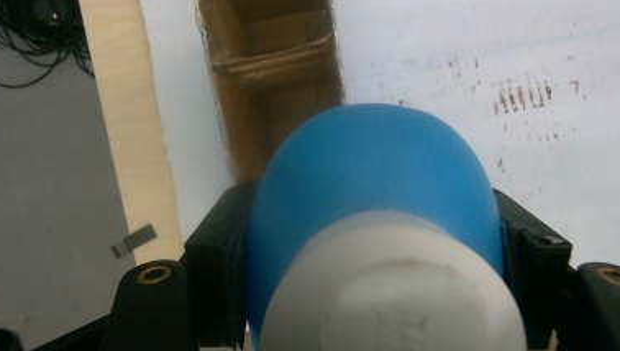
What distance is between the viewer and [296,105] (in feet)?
1.45

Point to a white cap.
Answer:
(392, 307)

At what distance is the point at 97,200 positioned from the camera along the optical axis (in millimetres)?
1184

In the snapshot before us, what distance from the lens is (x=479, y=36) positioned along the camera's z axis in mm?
426

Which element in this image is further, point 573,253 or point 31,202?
point 31,202

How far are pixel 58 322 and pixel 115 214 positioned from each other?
43.5 cm

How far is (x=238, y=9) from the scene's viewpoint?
1.304 ft

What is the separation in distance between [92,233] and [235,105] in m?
1.11

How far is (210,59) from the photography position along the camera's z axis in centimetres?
29.1

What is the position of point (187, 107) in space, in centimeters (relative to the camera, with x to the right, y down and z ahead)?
(-15.6, -8.7, 46.6)

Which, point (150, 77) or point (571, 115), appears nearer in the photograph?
point (571, 115)

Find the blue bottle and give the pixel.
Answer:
[374, 181]

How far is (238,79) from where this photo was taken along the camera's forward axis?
0.34 meters

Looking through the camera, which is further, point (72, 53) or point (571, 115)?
point (72, 53)

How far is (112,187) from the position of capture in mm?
1175

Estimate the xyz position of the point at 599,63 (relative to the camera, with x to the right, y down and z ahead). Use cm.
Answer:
(35.2, -13.7, 41.6)

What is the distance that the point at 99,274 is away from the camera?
120.2 cm

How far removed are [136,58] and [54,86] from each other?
92.3 cm

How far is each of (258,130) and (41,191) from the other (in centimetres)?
116.5
